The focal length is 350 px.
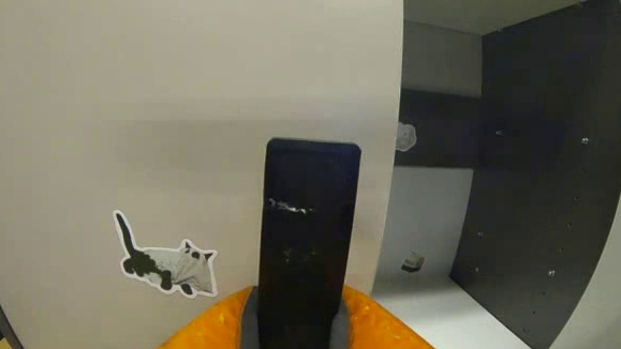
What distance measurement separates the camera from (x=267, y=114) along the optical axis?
0.484 feet

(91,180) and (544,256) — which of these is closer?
(91,180)

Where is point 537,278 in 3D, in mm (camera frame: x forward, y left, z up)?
(323, -267, -149)

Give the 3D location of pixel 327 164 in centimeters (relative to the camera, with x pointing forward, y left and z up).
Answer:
(11.5, -0.6, 0.4)

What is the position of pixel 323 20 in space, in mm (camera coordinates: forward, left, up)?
(140, -7, 78)

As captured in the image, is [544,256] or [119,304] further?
[544,256]

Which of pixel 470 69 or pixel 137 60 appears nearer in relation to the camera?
pixel 137 60

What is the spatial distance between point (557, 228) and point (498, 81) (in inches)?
9.58

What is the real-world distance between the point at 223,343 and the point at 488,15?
1.479 ft

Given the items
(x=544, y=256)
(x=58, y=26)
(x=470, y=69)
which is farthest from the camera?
(x=470, y=69)

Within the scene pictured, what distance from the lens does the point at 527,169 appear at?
37.0 cm

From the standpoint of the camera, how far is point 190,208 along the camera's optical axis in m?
0.16

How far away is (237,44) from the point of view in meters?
0.14

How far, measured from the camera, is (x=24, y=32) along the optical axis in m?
0.13

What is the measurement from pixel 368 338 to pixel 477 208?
434mm

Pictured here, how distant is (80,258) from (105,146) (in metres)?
0.08

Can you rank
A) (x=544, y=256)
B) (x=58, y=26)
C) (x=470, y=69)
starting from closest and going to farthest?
1. (x=58, y=26)
2. (x=544, y=256)
3. (x=470, y=69)

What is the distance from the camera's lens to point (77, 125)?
14.5 cm

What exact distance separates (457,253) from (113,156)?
52.1 cm

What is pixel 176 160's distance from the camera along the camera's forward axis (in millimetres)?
151

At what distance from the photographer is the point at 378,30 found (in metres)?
0.14

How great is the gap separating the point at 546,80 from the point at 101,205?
0.45 metres

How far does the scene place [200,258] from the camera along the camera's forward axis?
16.2 cm
